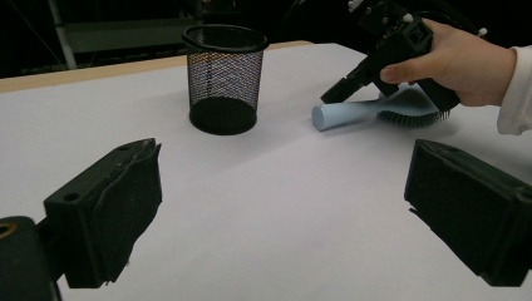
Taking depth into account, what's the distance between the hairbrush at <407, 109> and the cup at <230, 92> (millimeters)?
234 mm
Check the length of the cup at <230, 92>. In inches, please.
4.9 in
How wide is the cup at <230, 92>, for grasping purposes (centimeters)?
7.6 cm
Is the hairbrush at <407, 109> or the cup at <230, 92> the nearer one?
The cup
